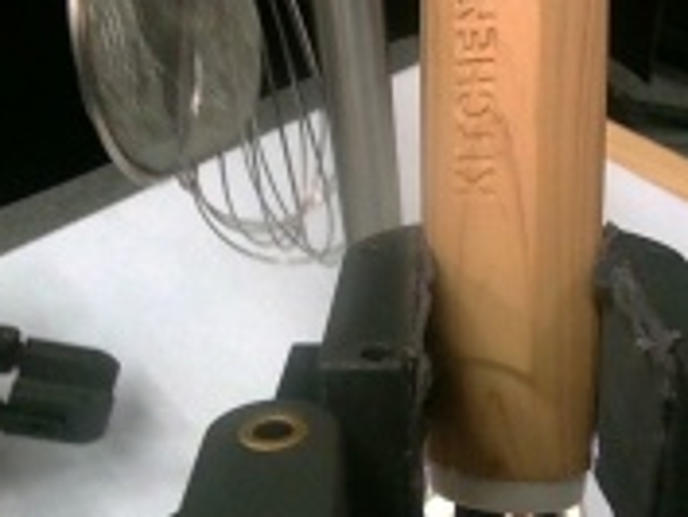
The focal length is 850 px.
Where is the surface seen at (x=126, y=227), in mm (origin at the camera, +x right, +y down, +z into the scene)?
(-130, -19, 528)

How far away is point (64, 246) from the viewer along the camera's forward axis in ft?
1.709

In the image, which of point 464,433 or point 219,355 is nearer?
point 464,433

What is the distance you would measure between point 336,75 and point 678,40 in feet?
5.149

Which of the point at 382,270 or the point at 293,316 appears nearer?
the point at 382,270

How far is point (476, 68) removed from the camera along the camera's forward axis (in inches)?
3.72

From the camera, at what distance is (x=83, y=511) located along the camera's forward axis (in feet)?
1.242

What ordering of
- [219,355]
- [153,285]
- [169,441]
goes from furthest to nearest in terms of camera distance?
[153,285], [219,355], [169,441]

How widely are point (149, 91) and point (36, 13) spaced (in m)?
1.218

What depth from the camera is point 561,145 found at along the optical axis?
0.093m

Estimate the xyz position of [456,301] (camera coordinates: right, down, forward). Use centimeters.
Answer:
(1.3, 0.5, 9.6)

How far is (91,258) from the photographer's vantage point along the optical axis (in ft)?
1.673

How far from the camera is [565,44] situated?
0.302ft

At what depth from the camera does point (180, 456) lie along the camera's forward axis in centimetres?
39.4

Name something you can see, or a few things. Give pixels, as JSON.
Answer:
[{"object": "mesh strainer", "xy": [165, 33]}, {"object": "whisk wires", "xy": [270, 165]}]

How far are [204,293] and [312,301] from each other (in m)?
0.062

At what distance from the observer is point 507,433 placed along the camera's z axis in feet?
0.307
